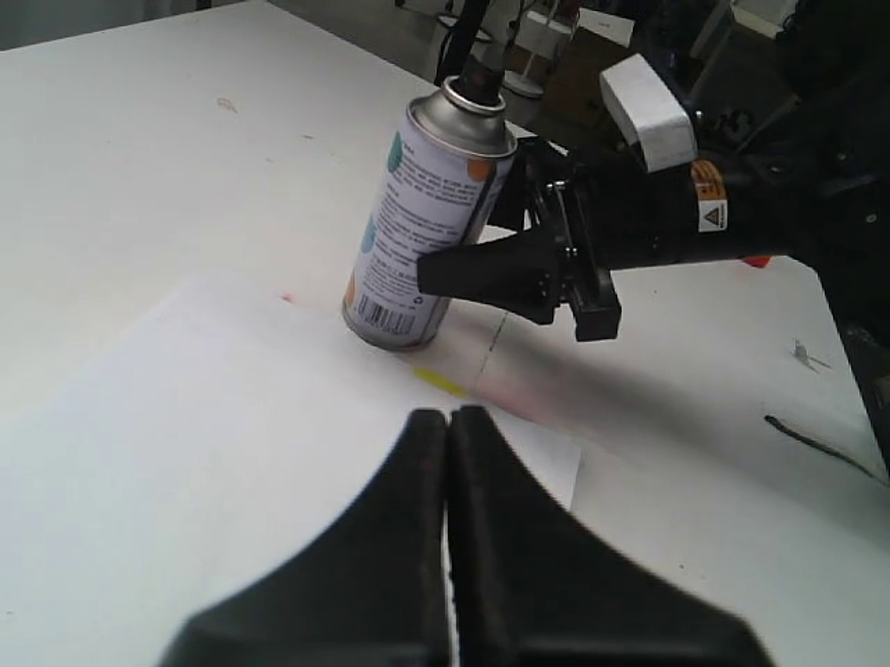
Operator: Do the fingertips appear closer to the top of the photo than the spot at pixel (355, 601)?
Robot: yes
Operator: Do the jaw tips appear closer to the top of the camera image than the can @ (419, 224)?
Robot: no
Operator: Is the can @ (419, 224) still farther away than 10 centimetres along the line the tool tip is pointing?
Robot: yes
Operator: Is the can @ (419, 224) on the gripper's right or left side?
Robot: left
